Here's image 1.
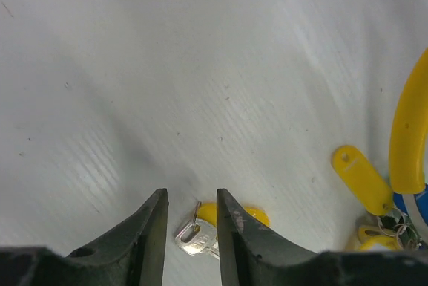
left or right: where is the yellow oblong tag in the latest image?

right

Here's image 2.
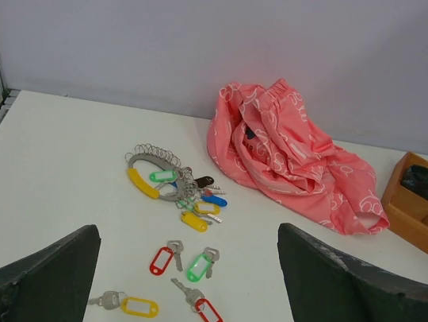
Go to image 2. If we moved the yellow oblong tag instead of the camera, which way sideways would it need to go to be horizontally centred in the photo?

right

